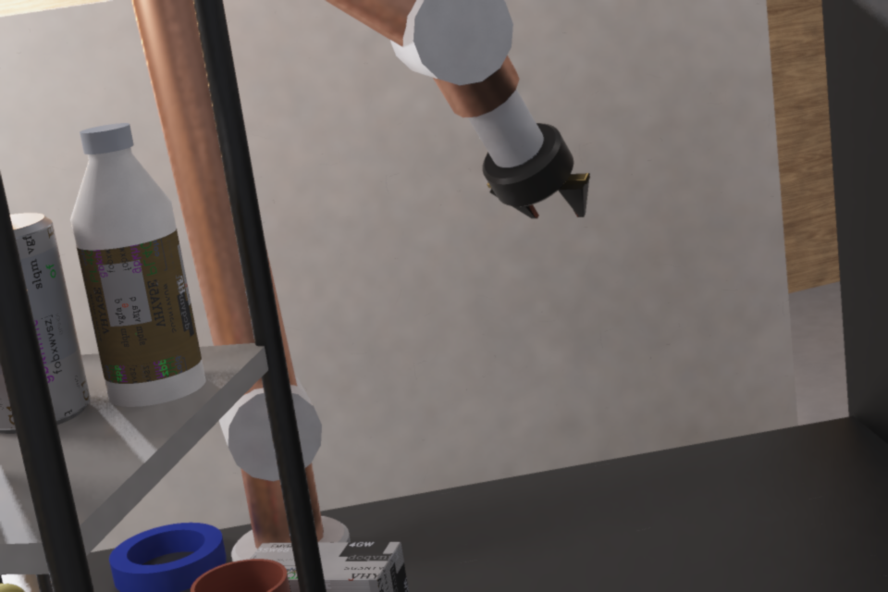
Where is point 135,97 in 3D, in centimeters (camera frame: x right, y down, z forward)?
(-34.1, -21.9, 156.9)

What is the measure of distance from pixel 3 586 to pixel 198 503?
415 mm

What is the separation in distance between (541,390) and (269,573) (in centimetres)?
63.2

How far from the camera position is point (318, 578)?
1006mm

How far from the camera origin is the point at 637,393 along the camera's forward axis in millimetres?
1732

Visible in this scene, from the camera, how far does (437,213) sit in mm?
1645

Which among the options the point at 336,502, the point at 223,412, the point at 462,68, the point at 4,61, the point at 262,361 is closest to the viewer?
the point at 223,412

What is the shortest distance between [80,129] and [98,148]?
2.494 feet

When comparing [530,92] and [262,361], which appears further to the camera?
[530,92]

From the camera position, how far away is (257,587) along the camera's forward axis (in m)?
1.159

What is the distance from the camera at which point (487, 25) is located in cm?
114.9

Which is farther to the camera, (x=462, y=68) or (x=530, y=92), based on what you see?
(x=530, y=92)

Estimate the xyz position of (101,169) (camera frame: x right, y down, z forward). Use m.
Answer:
(-0.204, -0.075, 0.845)

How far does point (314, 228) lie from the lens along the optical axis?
1.631 m

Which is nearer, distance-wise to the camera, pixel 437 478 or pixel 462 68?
pixel 462 68

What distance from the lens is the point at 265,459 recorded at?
1.257 m

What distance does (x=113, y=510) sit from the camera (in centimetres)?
73.5

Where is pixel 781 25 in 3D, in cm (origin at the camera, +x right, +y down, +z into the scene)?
(95.0, -76.3, 399.9)

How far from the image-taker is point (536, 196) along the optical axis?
1.259 metres

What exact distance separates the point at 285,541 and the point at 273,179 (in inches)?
18.86

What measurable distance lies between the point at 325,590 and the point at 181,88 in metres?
0.439

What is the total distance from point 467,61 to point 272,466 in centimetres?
39.7

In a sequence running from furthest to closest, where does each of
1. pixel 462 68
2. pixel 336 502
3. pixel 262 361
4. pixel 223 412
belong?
pixel 336 502 > pixel 462 68 > pixel 262 361 > pixel 223 412
